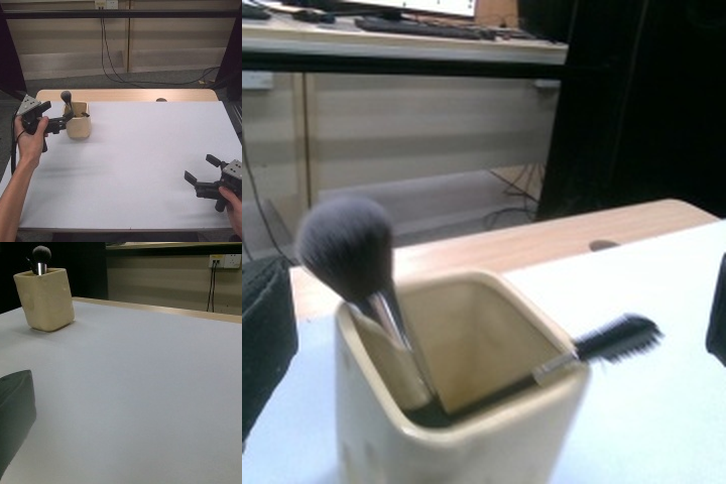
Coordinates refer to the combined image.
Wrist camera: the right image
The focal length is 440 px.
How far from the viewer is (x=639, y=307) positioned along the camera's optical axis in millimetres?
396

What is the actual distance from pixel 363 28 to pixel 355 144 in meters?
0.356

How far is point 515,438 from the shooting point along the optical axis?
0.145 metres

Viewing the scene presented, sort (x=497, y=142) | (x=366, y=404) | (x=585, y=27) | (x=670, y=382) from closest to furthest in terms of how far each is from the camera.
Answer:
1. (x=366, y=404)
2. (x=670, y=382)
3. (x=585, y=27)
4. (x=497, y=142)

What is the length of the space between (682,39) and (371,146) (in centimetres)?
100.0

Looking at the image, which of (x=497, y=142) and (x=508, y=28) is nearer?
(x=497, y=142)

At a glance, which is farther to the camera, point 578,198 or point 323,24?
point 578,198

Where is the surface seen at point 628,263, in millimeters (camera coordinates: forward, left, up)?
(462, -148, -22)

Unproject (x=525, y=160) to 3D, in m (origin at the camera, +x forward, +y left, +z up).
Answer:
(1.908, -0.175, 0.354)

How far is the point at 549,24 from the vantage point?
190.2cm

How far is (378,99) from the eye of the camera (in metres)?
1.394

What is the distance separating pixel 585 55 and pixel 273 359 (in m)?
1.413

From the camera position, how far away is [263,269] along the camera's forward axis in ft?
0.262

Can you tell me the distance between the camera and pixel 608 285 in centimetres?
42.0

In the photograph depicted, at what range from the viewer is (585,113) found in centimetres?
139.9

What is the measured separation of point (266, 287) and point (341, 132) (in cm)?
140.9

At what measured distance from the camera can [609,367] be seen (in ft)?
1.062
